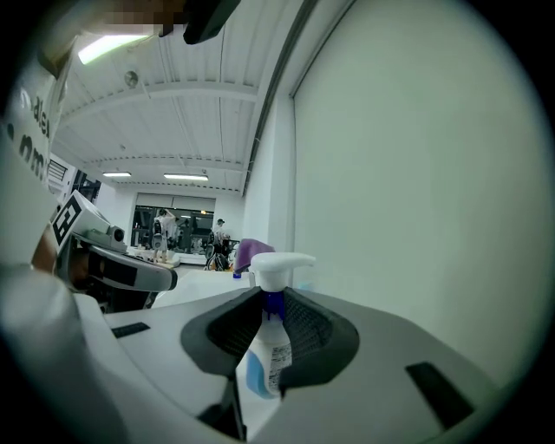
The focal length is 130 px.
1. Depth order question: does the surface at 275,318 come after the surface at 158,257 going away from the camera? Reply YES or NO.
NO
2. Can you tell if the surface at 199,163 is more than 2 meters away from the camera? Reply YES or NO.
YES
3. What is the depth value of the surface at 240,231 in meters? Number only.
4.35
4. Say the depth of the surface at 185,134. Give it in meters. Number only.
1.87
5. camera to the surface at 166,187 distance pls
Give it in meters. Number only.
3.90
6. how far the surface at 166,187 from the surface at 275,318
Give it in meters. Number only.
5.72
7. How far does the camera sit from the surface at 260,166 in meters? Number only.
1.50
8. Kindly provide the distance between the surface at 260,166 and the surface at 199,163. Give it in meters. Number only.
2.14
